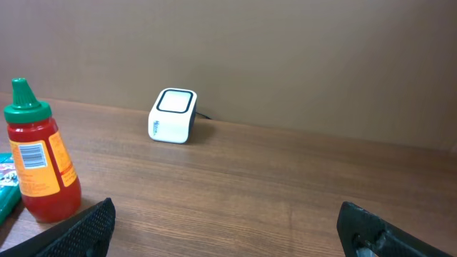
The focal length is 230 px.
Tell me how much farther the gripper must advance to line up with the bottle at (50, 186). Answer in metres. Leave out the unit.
0.146

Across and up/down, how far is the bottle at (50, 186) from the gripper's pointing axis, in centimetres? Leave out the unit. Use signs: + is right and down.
(-21.1, 10.6)

